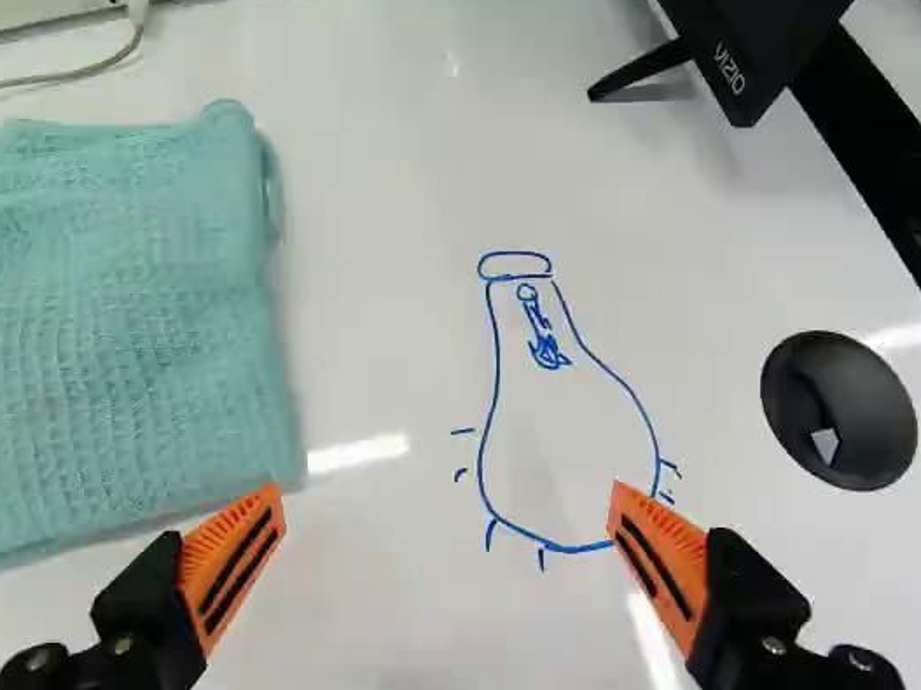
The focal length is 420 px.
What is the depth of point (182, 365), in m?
0.196
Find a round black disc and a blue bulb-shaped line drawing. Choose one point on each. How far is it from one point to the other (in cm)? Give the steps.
Round black disc: pixel (839, 413), depth ≈ 22.2 cm
Blue bulb-shaped line drawing: pixel (498, 376), depth ≈ 22.3 cm
Gap in the image plane ≈ 18.5 cm
Depth gap = 22.3 - 22.2 = 0.1 cm
Distance = √(gap in the image plane² + depth gap²) = √(18.5² + 0.1²) = 18.5 cm
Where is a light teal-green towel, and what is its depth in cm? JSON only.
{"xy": [98, 334], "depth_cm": 19.3}
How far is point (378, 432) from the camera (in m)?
0.211
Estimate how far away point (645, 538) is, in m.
0.149
